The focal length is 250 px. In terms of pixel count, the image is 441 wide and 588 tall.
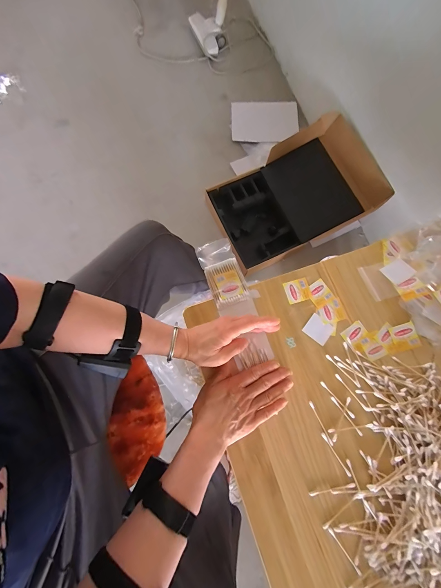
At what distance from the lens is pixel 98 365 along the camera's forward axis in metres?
0.349

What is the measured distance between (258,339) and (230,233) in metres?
0.731

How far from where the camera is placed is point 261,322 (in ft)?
1.187

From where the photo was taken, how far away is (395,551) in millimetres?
362

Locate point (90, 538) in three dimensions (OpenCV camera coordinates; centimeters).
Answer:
(-18.5, 34.8, 35.1)

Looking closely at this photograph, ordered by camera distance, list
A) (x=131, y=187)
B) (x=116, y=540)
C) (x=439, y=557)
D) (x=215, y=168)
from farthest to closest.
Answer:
(x=131, y=187), (x=215, y=168), (x=439, y=557), (x=116, y=540)

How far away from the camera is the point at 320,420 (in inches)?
16.00

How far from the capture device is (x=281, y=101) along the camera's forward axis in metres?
1.668

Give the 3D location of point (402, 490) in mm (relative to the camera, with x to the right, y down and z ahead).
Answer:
(283, 306, 383)

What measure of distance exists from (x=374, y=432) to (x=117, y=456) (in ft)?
1.452

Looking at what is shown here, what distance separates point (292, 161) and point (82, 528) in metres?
1.334

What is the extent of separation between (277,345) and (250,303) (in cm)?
8.7

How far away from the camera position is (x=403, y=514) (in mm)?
373

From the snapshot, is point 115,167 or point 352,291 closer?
point 352,291

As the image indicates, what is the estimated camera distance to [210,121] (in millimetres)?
1438

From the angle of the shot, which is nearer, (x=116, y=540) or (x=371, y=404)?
(x=116, y=540)

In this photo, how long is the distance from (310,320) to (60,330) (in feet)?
1.236

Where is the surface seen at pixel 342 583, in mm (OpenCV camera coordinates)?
(182, 430, 367)

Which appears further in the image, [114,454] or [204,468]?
[114,454]

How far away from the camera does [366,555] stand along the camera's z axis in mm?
370

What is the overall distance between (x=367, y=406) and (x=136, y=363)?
0.419 metres

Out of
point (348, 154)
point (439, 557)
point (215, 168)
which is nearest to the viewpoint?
point (439, 557)

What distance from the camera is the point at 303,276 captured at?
17.86 inches
